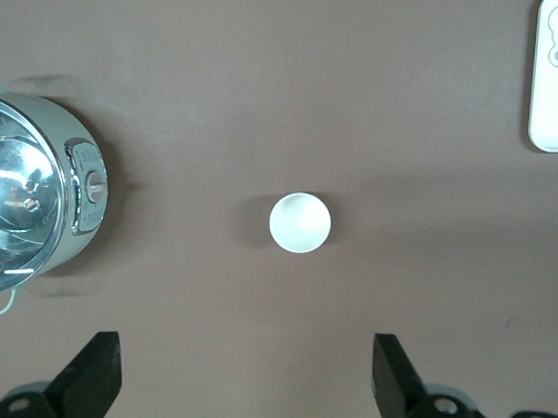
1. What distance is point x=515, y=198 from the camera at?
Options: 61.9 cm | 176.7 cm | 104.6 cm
61.9 cm
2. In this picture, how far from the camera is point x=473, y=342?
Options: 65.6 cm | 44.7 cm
65.6 cm
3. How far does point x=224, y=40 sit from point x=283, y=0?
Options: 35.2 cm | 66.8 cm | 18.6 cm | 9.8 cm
9.8 cm
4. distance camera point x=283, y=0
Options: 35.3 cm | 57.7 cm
57.7 cm
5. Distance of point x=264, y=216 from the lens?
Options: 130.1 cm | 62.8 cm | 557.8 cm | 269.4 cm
62.8 cm
